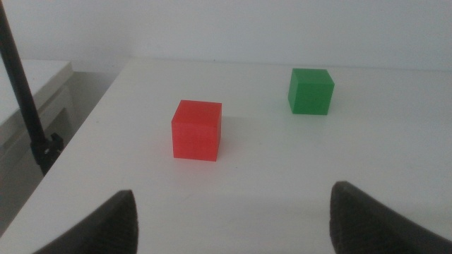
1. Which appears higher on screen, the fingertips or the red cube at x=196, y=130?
the red cube at x=196, y=130
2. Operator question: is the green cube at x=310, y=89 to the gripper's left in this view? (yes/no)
no
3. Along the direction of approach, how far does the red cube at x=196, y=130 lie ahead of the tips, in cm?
23.2
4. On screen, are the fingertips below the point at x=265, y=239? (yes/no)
no
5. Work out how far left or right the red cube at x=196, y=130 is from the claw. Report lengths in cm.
3.6 to the left
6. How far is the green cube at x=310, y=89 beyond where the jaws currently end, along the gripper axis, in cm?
34.3
